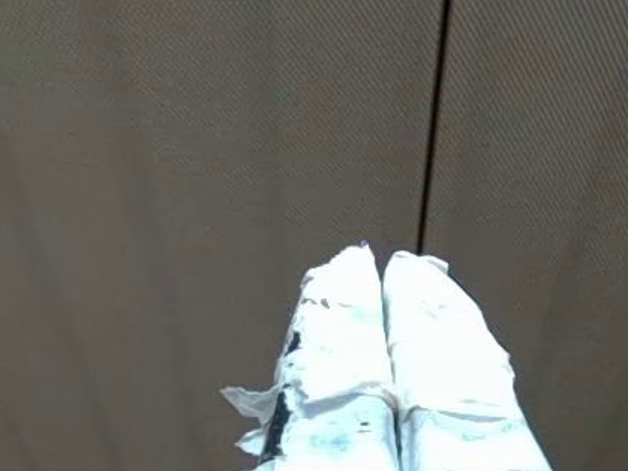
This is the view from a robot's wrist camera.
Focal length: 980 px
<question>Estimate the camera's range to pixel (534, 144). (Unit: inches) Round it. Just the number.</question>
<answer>13</answer>
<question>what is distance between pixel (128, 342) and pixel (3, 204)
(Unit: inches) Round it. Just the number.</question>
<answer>4</answer>
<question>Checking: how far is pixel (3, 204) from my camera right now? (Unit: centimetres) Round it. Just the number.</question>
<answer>35</answer>
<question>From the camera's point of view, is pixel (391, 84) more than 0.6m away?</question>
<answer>No.</answer>
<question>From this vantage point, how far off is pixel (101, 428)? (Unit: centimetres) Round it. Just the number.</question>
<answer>47</answer>
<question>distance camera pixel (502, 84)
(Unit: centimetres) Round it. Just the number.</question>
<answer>31</answer>
